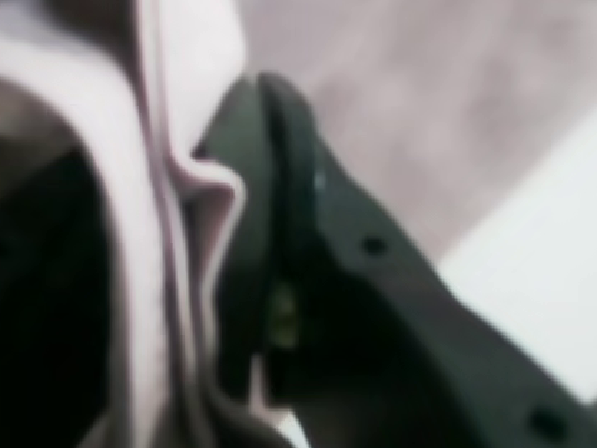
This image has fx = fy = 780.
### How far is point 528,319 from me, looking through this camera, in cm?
The depth is 23.2 cm.

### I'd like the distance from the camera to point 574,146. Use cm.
About 23.2 cm.

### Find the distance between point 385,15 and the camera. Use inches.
About 7.4 in from the camera.

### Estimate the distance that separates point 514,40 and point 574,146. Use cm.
It's about 4.2 cm.

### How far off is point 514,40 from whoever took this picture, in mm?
About 207 mm from the camera.

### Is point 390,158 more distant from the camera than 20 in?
Nope.

